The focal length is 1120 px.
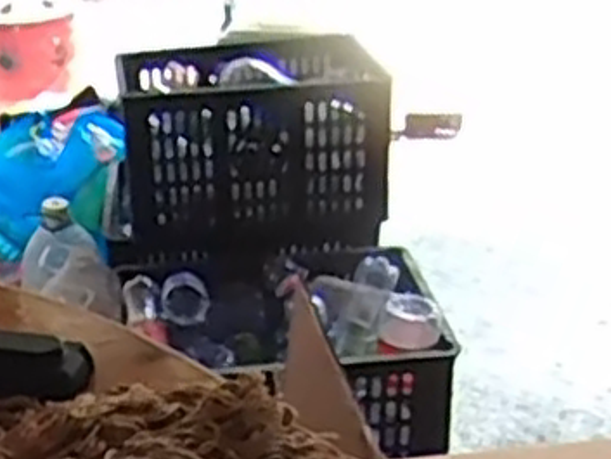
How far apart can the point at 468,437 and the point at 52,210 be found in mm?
812

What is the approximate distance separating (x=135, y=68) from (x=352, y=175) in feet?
1.38

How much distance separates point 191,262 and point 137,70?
0.35 metres

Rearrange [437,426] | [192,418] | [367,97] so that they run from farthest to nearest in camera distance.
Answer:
[367,97]
[437,426]
[192,418]

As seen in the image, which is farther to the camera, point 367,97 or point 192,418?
point 367,97

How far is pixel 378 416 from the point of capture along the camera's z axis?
1657mm

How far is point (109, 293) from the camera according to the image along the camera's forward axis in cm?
180.3

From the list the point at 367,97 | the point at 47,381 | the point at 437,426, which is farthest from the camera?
the point at 367,97

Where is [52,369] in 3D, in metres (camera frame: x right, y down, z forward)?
(-0.156, 0.087, 0.680)

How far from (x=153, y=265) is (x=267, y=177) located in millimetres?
250

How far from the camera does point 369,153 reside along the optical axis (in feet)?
6.25

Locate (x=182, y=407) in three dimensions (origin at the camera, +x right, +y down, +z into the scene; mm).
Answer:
(-69, 100, 623)

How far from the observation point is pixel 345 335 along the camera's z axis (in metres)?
1.73

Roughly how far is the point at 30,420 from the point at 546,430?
4.763ft

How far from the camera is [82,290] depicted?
1776 mm

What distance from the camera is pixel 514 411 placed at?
2016 millimetres

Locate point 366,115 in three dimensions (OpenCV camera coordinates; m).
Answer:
(0.100, -0.190, 1.898)

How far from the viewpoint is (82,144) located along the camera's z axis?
219.7cm

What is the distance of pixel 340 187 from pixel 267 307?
0.863 feet

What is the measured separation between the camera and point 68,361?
0.68 meters

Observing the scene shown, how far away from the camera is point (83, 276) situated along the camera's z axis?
1819 millimetres

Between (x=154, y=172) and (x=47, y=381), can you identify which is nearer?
(x=47, y=381)
